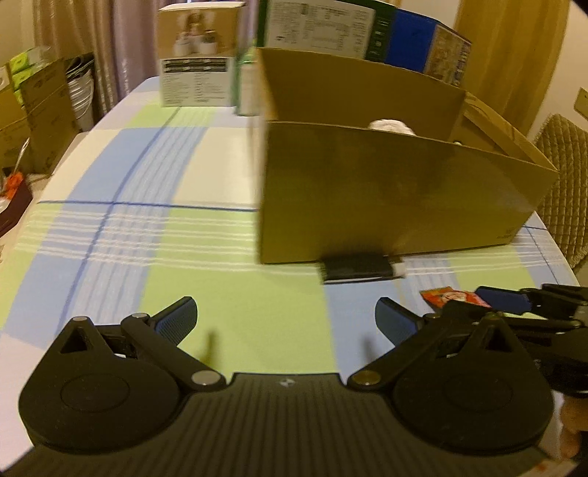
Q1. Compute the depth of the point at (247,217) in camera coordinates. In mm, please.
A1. 264 mm

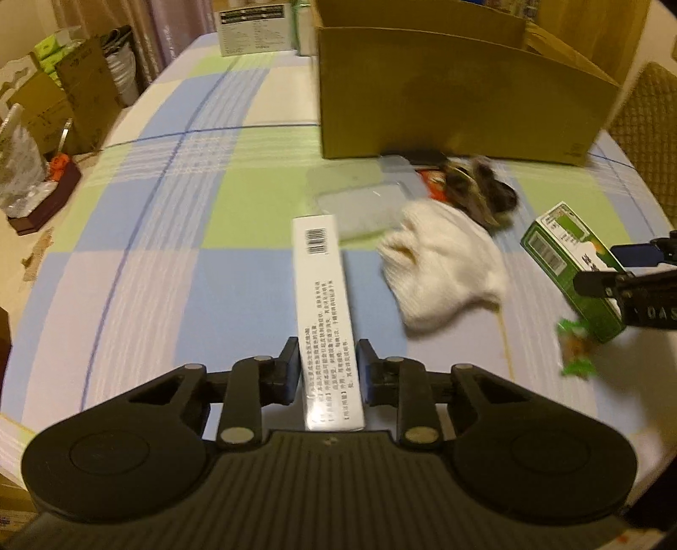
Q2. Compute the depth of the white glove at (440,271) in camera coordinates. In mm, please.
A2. 163 mm

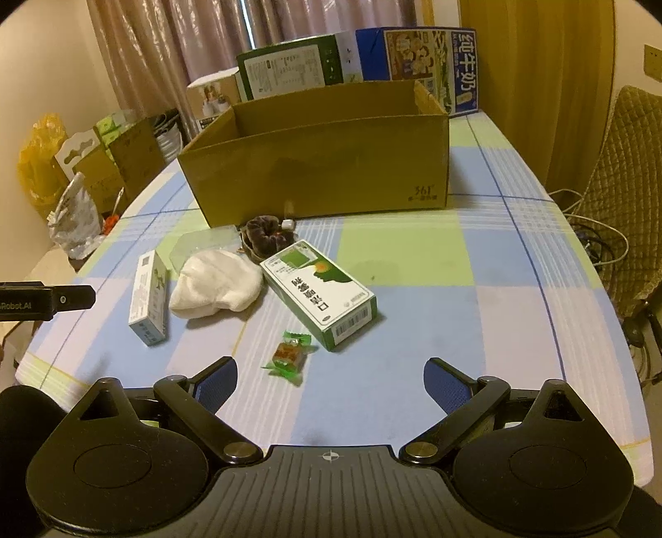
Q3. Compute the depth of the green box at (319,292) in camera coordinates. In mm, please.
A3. 269 mm

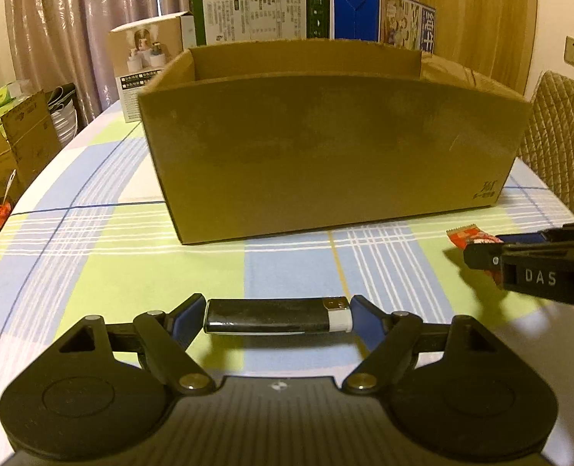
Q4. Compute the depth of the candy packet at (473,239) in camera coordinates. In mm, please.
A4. 186 mm

